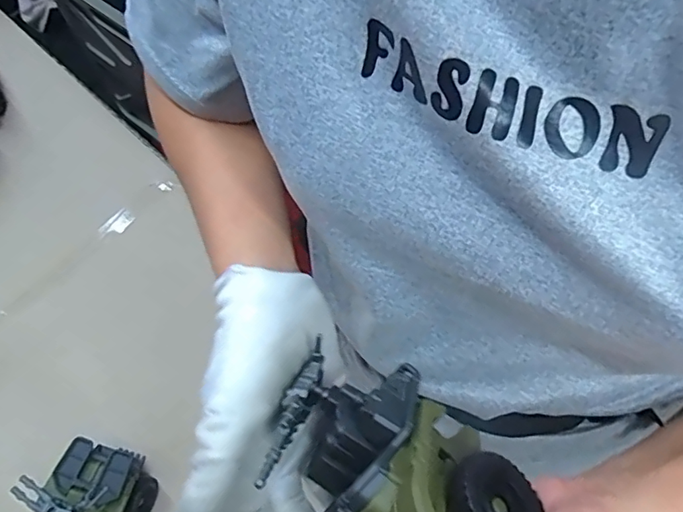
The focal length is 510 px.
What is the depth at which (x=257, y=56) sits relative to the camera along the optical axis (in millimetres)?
223

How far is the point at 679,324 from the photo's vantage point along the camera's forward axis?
0.18m

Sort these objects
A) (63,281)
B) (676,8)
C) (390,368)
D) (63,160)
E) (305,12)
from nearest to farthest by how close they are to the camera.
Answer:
(676,8) < (305,12) < (390,368) < (63,281) < (63,160)

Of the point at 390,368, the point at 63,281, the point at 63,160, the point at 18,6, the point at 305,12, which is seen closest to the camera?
the point at 305,12

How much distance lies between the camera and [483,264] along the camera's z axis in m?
0.22

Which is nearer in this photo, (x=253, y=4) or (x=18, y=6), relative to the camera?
(x=253, y=4)

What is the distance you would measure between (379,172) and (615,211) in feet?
0.30

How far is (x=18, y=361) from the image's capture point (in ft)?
2.21

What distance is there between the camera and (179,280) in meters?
0.79

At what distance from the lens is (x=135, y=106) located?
107.0 cm

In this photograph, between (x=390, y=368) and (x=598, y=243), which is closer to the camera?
(x=598, y=243)

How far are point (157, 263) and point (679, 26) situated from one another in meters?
0.71

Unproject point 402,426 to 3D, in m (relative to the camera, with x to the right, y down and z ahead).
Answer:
(0.028, 0.077, 0.230)

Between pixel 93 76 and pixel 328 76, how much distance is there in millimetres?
1089

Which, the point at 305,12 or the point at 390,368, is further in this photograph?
the point at 390,368

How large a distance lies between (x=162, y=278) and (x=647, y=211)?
2.303 feet

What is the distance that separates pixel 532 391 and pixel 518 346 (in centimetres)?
3.9

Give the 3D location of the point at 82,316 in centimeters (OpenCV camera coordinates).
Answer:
(-36.5, 8.5, 70.5)

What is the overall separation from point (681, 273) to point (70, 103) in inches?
45.28

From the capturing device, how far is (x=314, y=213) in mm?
247

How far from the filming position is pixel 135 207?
2.308ft

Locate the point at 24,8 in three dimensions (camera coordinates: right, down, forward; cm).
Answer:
(-78.4, -61.2, 123.1)

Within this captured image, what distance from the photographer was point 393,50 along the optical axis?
0.633 feet
